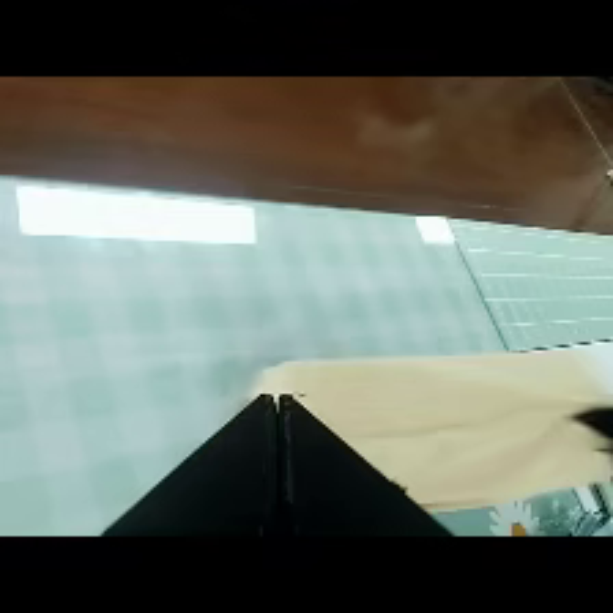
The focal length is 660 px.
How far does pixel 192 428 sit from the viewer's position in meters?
0.631

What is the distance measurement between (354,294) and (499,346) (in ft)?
1.006

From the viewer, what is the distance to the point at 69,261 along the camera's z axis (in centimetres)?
63.5

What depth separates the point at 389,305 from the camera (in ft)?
3.014

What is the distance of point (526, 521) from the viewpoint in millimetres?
864

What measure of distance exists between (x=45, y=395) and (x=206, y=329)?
0.632 ft

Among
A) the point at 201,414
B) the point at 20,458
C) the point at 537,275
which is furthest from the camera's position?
the point at 537,275

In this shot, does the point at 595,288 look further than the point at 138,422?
Yes

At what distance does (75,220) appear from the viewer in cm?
66.3

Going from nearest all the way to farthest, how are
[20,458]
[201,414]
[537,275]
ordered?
[20,458]
[201,414]
[537,275]

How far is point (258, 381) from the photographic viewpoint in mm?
710

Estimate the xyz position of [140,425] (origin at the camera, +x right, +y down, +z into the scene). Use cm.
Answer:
(-13.1, 9.9, 59.9)

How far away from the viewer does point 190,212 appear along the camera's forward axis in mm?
769

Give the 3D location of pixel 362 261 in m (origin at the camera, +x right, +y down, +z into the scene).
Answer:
(0.109, -0.079, 0.929)

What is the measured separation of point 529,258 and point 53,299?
3.125ft

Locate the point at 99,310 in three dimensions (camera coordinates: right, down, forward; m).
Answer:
(-0.177, -0.006, 0.629)

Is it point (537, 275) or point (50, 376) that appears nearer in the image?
point (50, 376)

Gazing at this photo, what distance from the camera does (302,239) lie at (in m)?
0.870

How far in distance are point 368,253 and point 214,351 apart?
13.59 inches

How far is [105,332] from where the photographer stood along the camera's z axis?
622 millimetres

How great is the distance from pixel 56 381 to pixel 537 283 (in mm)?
955

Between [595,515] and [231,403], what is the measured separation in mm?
612

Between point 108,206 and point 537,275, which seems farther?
point 537,275
